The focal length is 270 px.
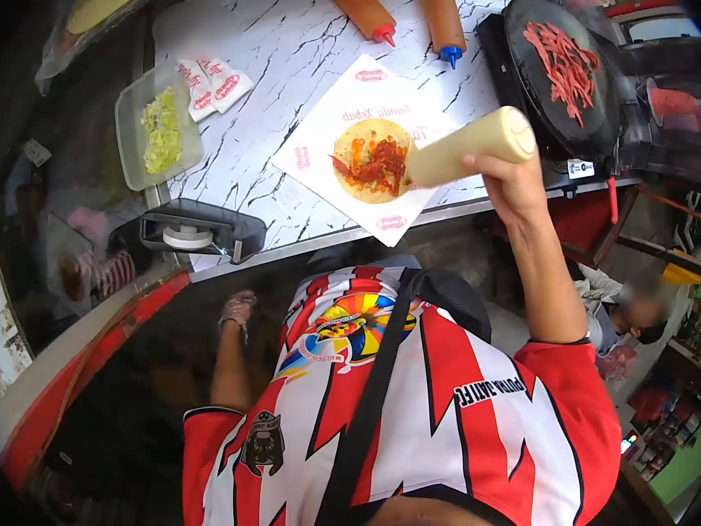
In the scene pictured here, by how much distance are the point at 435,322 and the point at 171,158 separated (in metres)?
0.518

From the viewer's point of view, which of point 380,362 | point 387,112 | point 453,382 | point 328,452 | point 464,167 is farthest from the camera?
point 387,112

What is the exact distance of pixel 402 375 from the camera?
0.253 m

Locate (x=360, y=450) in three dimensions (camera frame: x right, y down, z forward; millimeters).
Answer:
(7, 155, 184)

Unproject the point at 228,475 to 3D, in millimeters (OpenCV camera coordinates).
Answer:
(-115, 194, 170)

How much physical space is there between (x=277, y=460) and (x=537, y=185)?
36.4 centimetres

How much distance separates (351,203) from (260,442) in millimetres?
369

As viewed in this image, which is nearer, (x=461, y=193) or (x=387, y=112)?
(x=387, y=112)

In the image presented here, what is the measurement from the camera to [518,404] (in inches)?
7.44

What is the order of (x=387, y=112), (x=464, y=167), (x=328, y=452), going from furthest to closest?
(x=387, y=112)
(x=464, y=167)
(x=328, y=452)

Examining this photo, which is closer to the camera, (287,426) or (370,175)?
(287,426)

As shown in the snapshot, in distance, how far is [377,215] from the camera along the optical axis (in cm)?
45.2

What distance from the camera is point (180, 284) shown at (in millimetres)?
417

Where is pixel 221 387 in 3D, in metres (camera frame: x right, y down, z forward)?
(-0.238, 0.226, 0.414)

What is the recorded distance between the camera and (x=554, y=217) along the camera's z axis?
74.6 centimetres

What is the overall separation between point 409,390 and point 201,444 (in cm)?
27.6

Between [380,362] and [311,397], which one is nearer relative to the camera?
[311,397]

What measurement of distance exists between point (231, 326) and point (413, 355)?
47.3cm

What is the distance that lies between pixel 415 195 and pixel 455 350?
0.895ft

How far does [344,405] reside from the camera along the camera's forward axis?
235 millimetres

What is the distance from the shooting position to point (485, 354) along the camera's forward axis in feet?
0.869

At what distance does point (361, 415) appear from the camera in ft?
0.726

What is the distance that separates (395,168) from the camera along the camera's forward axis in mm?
420
